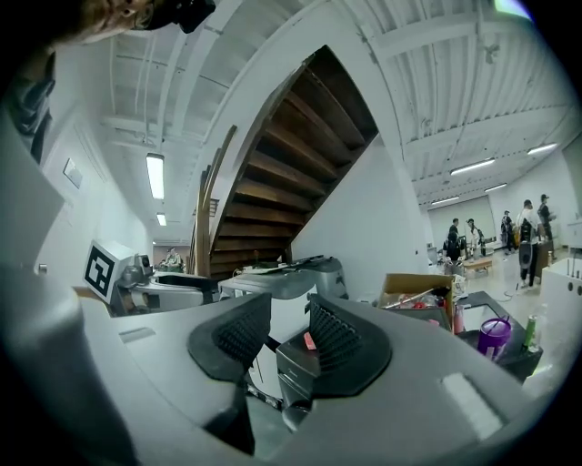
Q: I need to know: is point <226, 281> over 2 m from the camera? Yes or no?
A: No.
Q: What's the straight distance from point <330, 197> over to point <274, 247>?
A: My estimate is 1.13 m.
Q: what depth is point <330, 197> at
A: It's roughly 1.79 m from the lens.
Q: What depth would a depth sensor at the camera report for point <241, 196>?
A: Its depth is about 1.23 m.
Q: What's the camera's distance to point <229, 223>?
A: Looks like 1.47 m.
Q: I'm trying to tell which is farther from the camera, point <384, 165> or point <274, 247>.
A: Looks like point <274, 247>.
Q: For this image, determine the depth of point <267, 181>.
A: 1.31 m from the camera.
